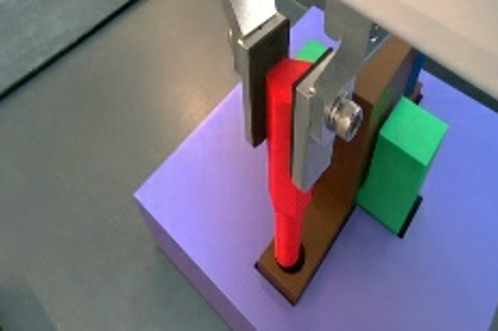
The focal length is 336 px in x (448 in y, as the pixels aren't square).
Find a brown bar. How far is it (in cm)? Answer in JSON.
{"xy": [370, 98], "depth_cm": 17.0}
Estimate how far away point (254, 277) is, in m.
0.217
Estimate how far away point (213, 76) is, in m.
0.376
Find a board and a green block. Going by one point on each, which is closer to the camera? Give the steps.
Board: at (205, 211), depth ≈ 23.8 cm
Green block: at (402, 164), depth ≈ 19.3 cm
Depths: 19.3 < 23.8
Closer: green block
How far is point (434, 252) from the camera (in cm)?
22.2
